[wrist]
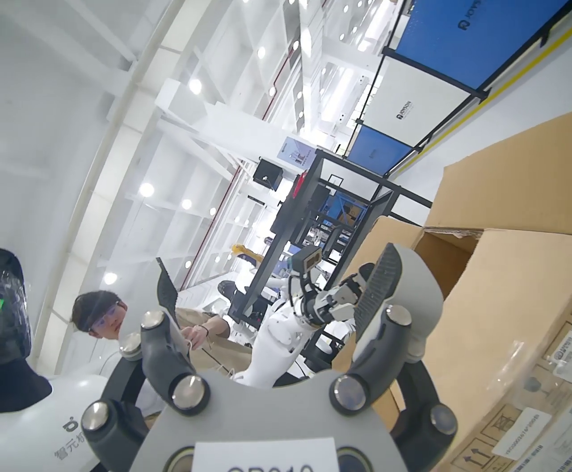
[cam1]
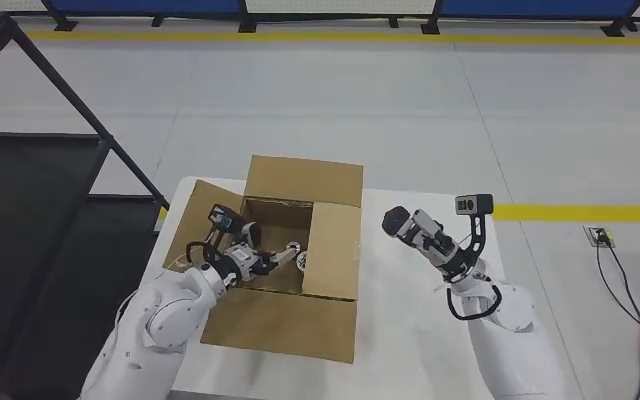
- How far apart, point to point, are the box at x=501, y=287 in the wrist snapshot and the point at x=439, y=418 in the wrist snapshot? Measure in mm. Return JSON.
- {"estimate_mm": 202}
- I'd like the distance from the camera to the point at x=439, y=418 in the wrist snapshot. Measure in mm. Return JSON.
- {"estimate_mm": 62}
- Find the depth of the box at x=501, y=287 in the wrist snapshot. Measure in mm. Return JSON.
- {"estimate_mm": 189}
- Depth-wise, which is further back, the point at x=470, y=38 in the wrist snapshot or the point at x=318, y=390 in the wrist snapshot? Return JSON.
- {"estimate": "point at x=470, y=38 in the wrist snapshot"}
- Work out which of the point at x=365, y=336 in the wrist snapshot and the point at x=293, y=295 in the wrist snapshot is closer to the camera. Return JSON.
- {"estimate": "point at x=365, y=336 in the wrist snapshot"}
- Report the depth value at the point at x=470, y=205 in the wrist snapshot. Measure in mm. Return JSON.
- {"estimate_mm": 285}
